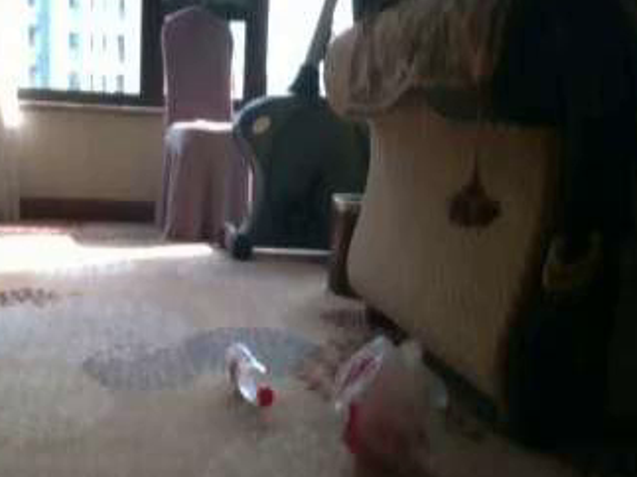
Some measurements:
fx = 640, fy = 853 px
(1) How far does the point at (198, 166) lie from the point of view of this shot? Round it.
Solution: Maybe 302 cm.
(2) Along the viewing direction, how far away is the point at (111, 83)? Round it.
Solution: About 353 cm.
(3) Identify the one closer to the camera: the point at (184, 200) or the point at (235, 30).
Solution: The point at (184, 200) is the nearer one.
